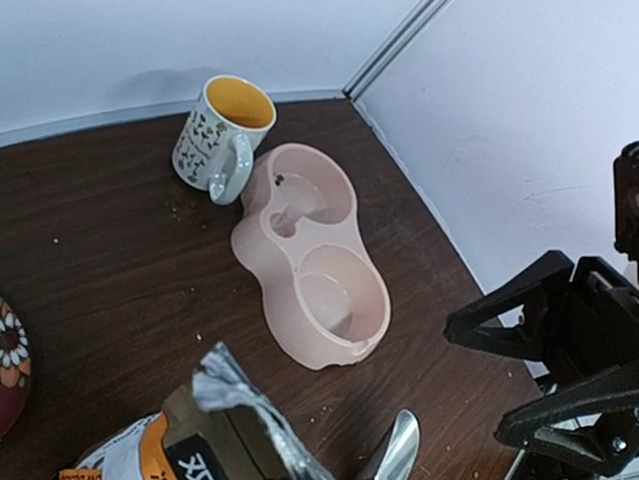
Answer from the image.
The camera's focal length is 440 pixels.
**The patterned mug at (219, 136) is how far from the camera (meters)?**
0.447 meters

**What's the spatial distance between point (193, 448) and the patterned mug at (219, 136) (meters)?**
0.377 meters

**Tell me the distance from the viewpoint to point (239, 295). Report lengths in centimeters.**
47.7 centimeters

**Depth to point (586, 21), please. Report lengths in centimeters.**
55.9 centimeters

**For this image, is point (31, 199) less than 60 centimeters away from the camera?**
yes

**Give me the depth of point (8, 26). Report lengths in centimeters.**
31.6 centimeters

